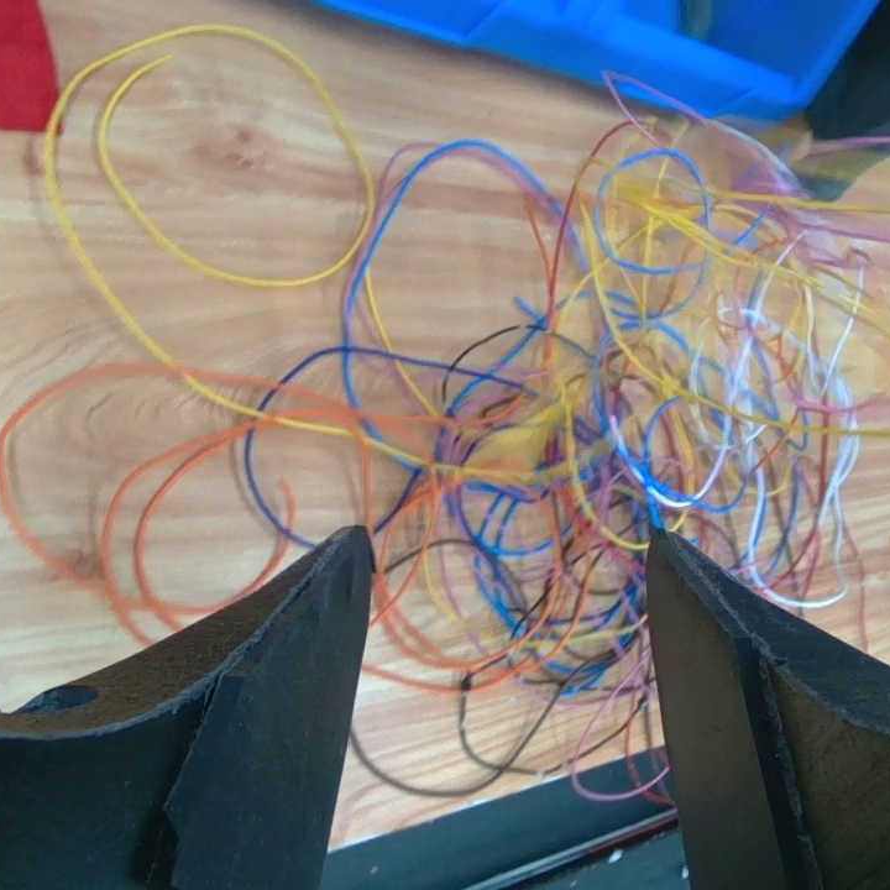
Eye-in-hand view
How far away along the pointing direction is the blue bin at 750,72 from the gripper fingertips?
Approximately 33.3 cm
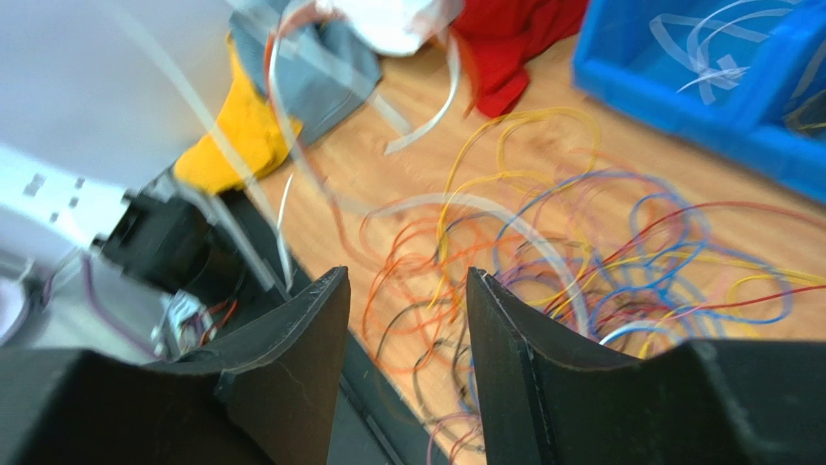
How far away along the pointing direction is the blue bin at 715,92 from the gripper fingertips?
Approximately 26.2 cm
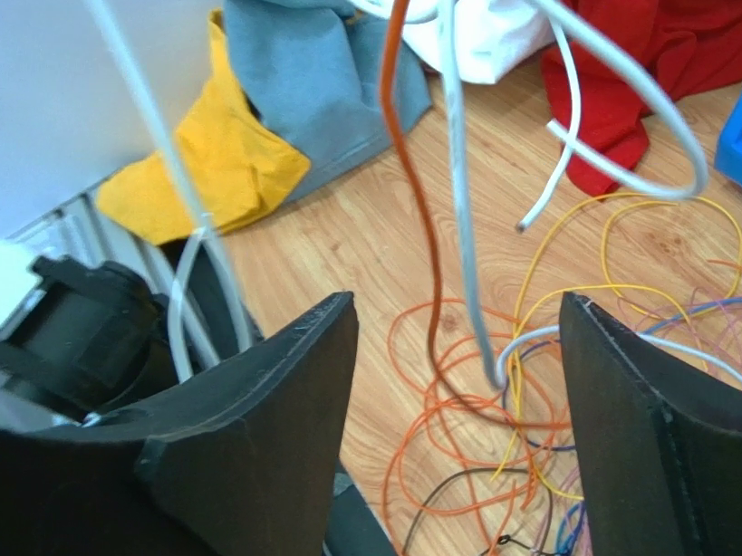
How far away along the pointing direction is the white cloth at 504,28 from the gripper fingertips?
Approximately 33.2 cm
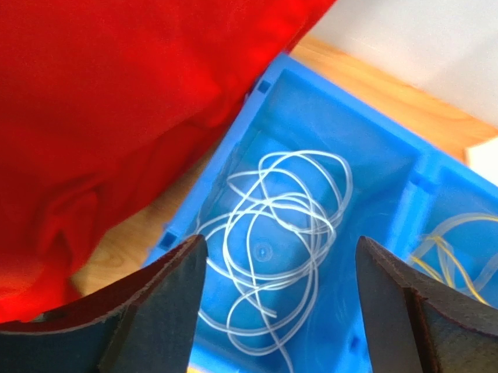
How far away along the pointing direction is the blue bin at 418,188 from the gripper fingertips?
Approximately 11.9 cm
